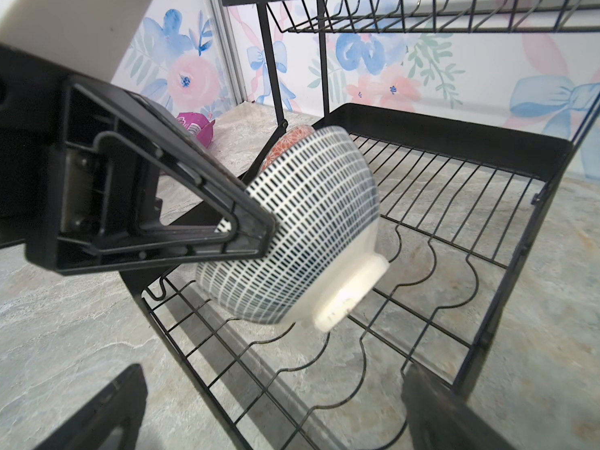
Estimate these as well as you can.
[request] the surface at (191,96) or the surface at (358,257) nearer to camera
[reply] The surface at (358,257), I think.
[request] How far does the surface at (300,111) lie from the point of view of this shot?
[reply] 67.6 centimetres from the camera.
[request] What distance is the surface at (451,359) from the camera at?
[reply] About 24.2 centimetres.
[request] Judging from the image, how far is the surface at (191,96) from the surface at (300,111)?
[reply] Looks like 29.0 centimetres.
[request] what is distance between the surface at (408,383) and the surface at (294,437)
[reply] I'd say 15.9 centimetres.
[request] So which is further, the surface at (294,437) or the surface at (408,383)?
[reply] Looks like the surface at (294,437).
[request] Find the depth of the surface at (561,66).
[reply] I'd estimate 36.0 centimetres.
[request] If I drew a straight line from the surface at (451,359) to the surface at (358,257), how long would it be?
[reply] Around 17.8 centimetres, point to point.
